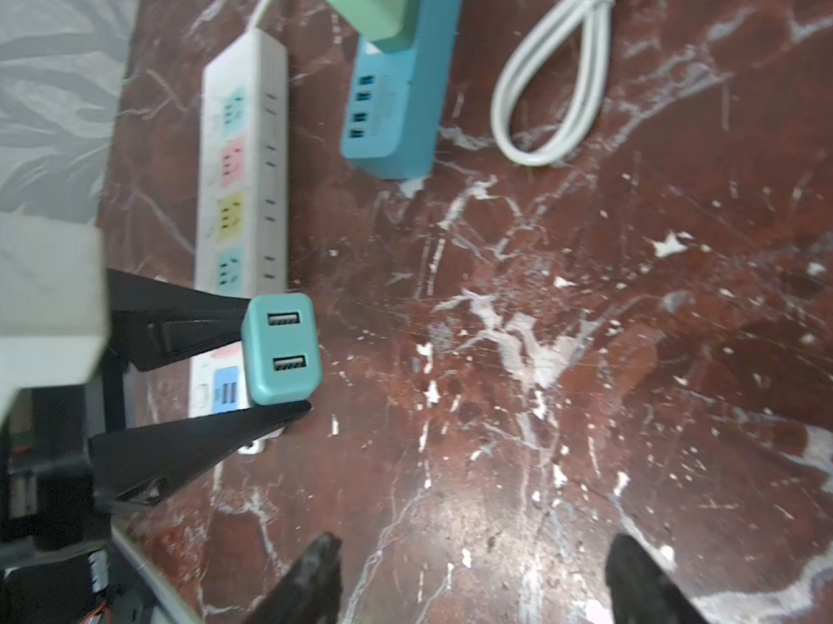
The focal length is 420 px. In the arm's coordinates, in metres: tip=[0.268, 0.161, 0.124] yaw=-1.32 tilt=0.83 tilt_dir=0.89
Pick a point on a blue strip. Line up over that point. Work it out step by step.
Blue strip: pixel (398, 99)
Where the gripper would land: (603, 469)
Gap right in the picture ≈ -0.097 m
Gap up in the picture ≈ 0.187 m
Picture right, in the arm's axes = (cos(yaw), sin(yaw)) = (cos(-1.32), sin(-1.32)) = (0.248, -0.969)
Picture up, in the arm's axes = (-sin(yaw), cos(yaw)) = (0.969, 0.248)
Move = gap right × picture right + gap up × picture up = -0.097 × (0.248, -0.969) + 0.187 × (0.969, 0.248) = (0.157, 0.140) m
Goal = tip + move = (0.268, 0.161) + (0.157, 0.140) = (0.425, 0.301) m
Distance to move = √(0.157² + 0.140²) = 0.210 m
Lined up already (within 0.02 m)? 0.210 ≥ 0.02, so no
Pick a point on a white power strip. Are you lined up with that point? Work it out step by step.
White power strip: pixel (245, 150)
Where the gripper would land: (603, 469)
Gap right in the picture ≈ -0.248 m
Gap up in the picture ≈ 0.202 m
Picture right, in the arm's axes = (cos(yaw), sin(yaw)) = (cos(-1.32), sin(-1.32)) = (0.248, -0.969)
Picture up, in the arm's axes = (-sin(yaw), cos(yaw)) = (0.969, 0.248)
Move = gap right × picture right + gap up × picture up = -0.248 × (0.248, -0.969) + 0.202 × (0.969, 0.248) = (0.134, 0.290) m
Goal = tip + move = (0.268, 0.161) + (0.134, 0.290) = (0.402, 0.451) m
Distance to move = √(0.134² + 0.290²) = 0.319 m
Lined up (within 0.02 m)? 0.319 ≥ 0.02, so no
